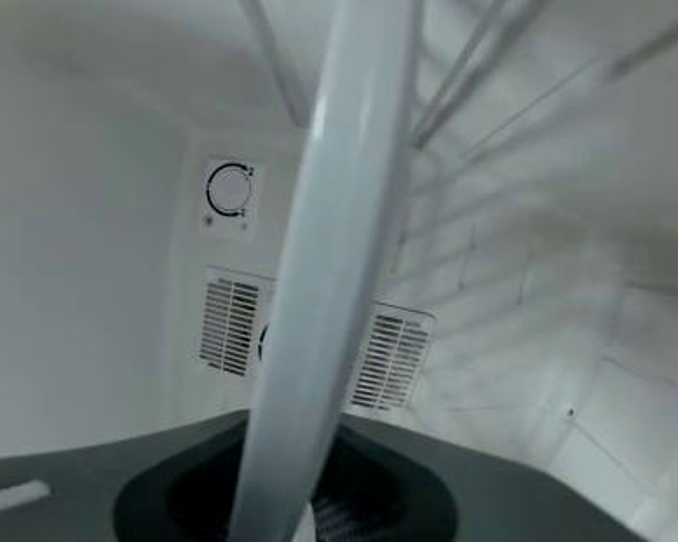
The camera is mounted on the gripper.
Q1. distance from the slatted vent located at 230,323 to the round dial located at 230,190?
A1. Roughly 4.5 inches in a straight line.

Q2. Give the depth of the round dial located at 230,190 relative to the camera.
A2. Looks like 8.0 inches.

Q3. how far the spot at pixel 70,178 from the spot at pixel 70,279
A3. Best guess: 2.3 inches.

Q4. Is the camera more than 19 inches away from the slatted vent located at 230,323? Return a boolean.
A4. false

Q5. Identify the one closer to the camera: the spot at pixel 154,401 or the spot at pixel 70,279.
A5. The spot at pixel 70,279 is the nearer one.

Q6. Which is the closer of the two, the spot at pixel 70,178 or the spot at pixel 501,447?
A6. The spot at pixel 70,178 is the nearer one.

